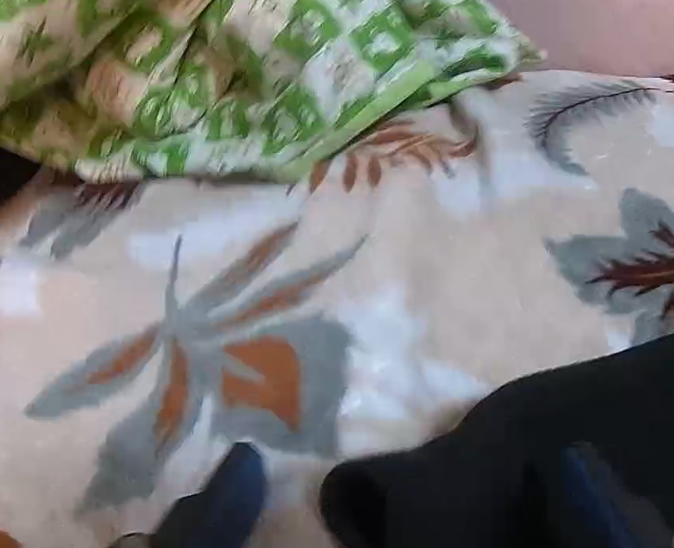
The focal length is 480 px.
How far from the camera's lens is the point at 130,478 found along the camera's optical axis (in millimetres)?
147

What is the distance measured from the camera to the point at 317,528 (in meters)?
0.10

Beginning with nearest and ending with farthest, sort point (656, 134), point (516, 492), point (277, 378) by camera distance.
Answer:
point (516, 492)
point (277, 378)
point (656, 134)

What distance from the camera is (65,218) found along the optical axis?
0.28 metres

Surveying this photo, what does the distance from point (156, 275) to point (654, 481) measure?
0.22 meters

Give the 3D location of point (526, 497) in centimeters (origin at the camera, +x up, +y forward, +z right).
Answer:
(-5.3, 9.9, 4.4)

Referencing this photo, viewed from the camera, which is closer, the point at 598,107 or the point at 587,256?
the point at 587,256

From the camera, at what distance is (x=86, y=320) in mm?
211

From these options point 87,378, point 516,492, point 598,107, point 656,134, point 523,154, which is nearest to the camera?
point 516,492

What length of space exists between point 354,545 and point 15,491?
143mm

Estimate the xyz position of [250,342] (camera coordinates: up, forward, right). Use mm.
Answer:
(-24, 173, -32)

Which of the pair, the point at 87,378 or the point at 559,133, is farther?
the point at 559,133

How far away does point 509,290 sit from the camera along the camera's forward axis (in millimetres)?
194

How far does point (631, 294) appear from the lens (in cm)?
18.8

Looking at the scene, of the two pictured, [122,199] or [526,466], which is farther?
[122,199]

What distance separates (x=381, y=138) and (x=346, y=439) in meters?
0.21

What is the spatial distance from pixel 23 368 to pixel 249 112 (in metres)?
0.19

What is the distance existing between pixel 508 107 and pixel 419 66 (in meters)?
0.08

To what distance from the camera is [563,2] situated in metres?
0.39

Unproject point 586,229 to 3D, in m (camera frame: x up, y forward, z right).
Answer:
(0.025, 0.222, 0.126)

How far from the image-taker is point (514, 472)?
0.347 feet

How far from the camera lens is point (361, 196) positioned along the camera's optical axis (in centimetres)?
23.7

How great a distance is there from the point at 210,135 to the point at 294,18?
0.09m
